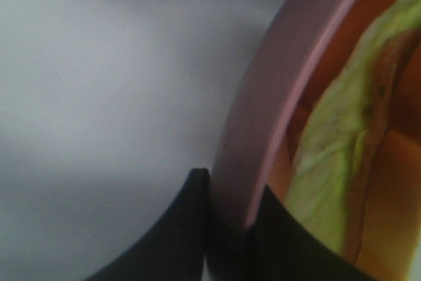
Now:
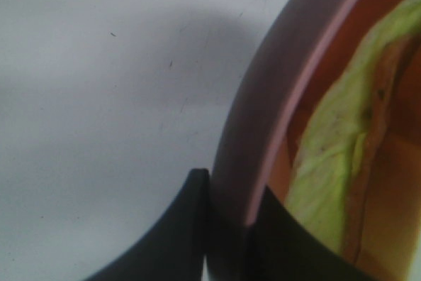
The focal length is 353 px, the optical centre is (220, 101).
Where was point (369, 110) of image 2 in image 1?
moved
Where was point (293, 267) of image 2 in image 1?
on the gripper
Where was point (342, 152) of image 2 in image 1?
moved
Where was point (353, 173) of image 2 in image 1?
moved
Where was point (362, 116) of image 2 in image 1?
moved
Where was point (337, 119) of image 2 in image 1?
moved
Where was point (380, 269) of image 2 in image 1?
moved
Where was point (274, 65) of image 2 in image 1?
moved
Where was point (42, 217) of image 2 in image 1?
out of view
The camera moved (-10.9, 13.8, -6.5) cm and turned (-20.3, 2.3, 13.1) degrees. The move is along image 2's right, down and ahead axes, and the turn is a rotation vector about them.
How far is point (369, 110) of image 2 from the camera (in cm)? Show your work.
Match in image 1: it moved, so can't triangulate
Depth by eye: about 11.1 cm
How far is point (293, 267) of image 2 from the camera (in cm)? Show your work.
Match in image 1: it moves with the camera, so can't triangulate
Depth by eye: about 6.5 cm
